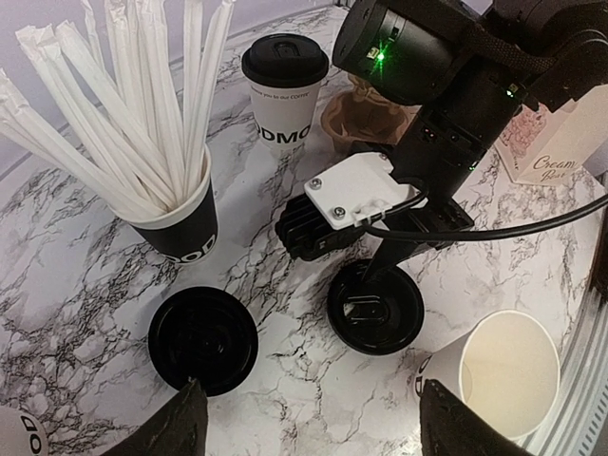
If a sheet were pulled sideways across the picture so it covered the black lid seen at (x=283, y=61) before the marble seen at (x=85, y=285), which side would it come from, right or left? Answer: Right.
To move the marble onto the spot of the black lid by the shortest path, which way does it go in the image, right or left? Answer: Right.
